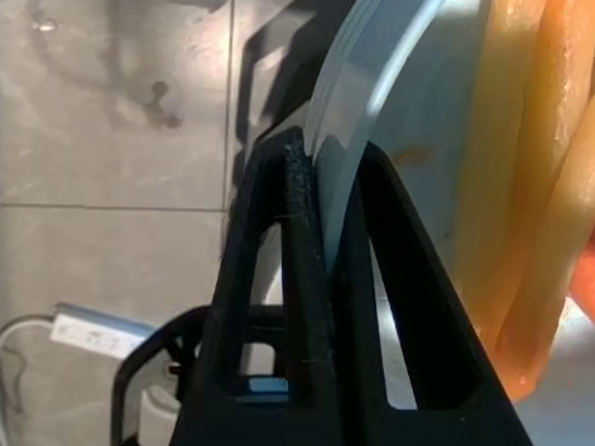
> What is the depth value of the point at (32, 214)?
The camera is 1.2 meters from the point at (32, 214).
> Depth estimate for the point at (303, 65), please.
Approximately 1.2 meters.
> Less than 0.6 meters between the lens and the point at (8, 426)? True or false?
False
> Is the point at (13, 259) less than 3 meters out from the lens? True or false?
True
